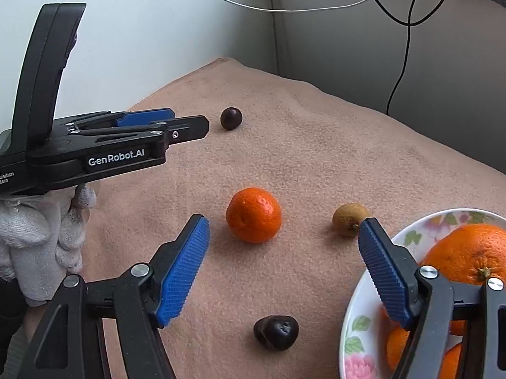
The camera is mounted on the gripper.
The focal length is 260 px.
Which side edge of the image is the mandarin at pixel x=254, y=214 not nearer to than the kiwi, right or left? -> right
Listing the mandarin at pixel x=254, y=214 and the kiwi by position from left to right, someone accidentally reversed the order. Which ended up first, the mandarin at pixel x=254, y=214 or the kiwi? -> the kiwi
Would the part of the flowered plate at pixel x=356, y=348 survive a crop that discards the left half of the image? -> yes
